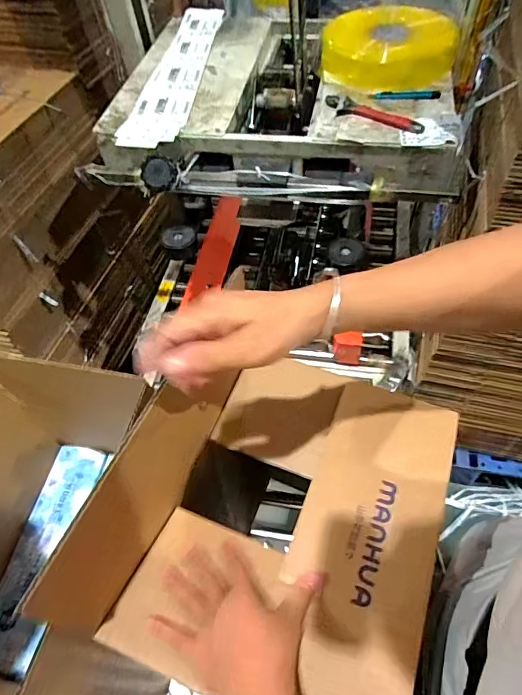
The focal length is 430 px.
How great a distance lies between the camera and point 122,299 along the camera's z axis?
149.6 centimetres

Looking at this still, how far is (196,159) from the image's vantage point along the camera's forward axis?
85.4cm

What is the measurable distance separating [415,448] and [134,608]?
0.317 metres

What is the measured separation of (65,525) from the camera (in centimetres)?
70.5

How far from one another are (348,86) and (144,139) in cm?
41.3

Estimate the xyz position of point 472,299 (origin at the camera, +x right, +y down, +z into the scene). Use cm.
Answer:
(15.4, -3.4, 30.6)

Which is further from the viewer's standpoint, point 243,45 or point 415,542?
point 243,45

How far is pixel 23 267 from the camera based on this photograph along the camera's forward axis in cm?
106.4

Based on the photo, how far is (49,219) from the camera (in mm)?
1121

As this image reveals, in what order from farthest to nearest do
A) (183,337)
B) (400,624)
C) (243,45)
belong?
(243,45), (400,624), (183,337)

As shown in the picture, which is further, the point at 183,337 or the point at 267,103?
the point at 267,103

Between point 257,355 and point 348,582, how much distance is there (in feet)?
0.794

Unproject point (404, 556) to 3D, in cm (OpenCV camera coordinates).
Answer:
(13.6, 19.9, 38.4)

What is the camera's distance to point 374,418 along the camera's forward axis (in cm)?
47.3

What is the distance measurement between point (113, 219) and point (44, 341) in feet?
1.384

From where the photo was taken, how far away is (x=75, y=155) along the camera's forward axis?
45.28 inches

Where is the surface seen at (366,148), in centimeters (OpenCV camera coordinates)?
(19.1, -35.1, 78.3)

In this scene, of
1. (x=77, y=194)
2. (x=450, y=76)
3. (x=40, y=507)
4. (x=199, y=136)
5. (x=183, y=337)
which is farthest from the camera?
(x=77, y=194)

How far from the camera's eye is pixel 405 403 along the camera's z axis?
0.484 metres

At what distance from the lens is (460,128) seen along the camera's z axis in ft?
2.480

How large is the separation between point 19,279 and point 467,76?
109.8 cm

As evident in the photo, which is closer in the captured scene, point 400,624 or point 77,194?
point 400,624

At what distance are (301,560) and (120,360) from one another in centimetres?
133.4
